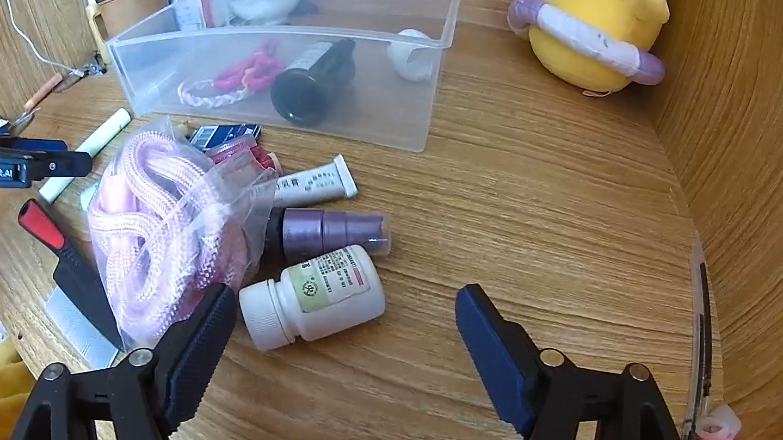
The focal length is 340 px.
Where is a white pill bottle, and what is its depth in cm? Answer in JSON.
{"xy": [333, 292], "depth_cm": 11.1}
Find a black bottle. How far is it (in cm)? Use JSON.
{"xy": [306, 88], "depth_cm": 18.7}
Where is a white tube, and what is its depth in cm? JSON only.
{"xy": [119, 121], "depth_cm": 23.8}
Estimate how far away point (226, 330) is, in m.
0.10
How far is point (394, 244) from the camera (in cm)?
15.5
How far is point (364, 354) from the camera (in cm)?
12.1
